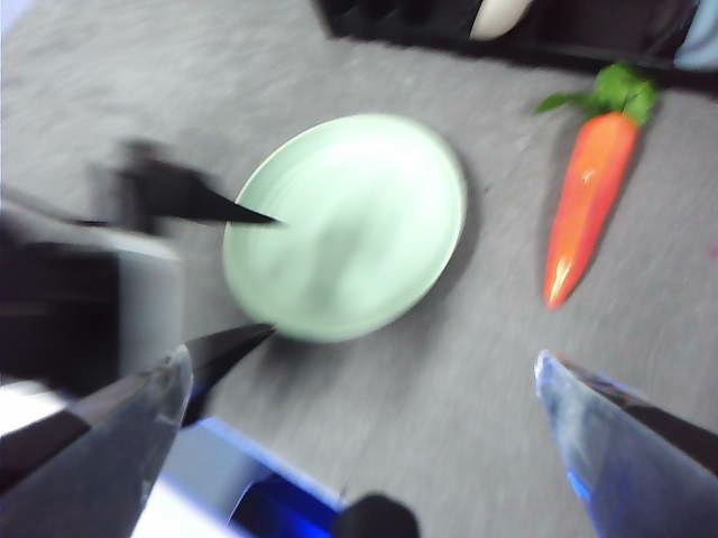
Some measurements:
Q: Does the end effector need a leftward or rightward shift to align with the carrot?
A: right
Q: Check whether the green plate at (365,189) sits less than 10 cm away from the jaw tips. (Y/N)
A: N
Q: If the gripper moves 18 cm in the direction it points, is it still short of the carrot, or not? (Y/N)
A: Y
Q: on the wrist cam picture how far up or down is the carrot from where the fingers aim
Answer in cm. A rough figure will do.
A: 5 up
